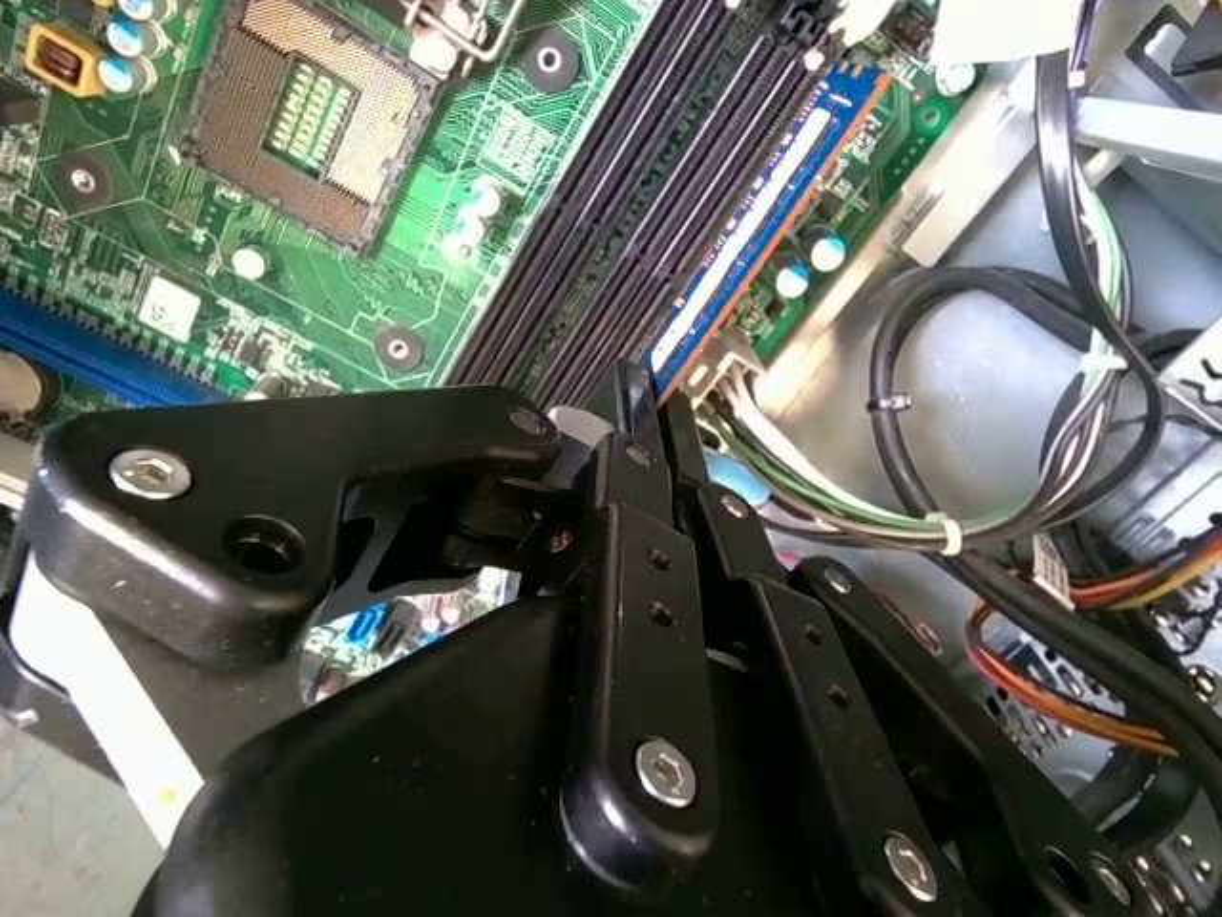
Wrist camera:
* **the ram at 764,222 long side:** 7.6 cm.
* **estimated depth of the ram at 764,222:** 15.7 cm.
